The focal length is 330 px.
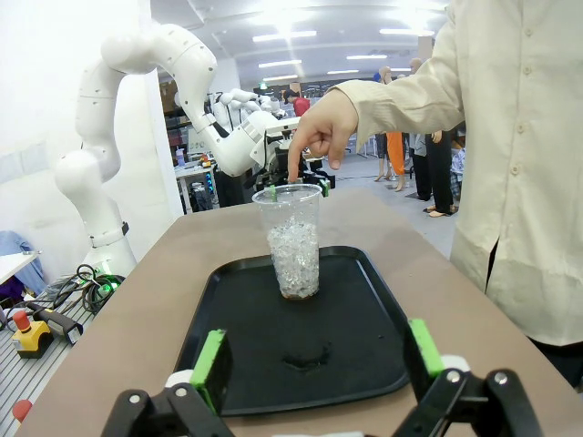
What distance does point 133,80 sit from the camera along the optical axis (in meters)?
1.653

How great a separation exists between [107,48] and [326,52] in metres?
5.369

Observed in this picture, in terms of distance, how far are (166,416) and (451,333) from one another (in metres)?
0.313

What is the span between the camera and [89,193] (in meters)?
0.735

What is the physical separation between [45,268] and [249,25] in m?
3.954

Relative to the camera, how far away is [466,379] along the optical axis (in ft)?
0.285

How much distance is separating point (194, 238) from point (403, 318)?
0.560 m

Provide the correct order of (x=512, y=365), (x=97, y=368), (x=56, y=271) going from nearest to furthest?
(x=512, y=365)
(x=97, y=368)
(x=56, y=271)

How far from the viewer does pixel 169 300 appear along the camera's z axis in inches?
19.54

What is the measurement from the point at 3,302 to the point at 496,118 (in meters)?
2.665

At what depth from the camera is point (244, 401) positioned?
0.277 meters

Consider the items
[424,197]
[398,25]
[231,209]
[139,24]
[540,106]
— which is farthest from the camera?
[398,25]

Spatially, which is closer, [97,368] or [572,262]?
[572,262]

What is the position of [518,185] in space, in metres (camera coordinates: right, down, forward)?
(0.293, -0.055, 0.343)

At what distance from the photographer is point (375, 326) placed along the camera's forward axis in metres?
0.347

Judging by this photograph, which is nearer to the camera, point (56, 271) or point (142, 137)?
point (142, 137)

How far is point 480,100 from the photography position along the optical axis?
378 mm

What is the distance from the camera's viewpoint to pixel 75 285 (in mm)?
785

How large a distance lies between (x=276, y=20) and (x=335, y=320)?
4.697 metres

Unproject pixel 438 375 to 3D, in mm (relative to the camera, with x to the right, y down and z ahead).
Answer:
(50, 48, 93)

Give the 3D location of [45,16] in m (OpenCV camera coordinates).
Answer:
(-1.559, -1.375, 1.397)

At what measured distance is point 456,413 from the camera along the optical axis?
8.5 cm

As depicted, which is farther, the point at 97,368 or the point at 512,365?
the point at 97,368
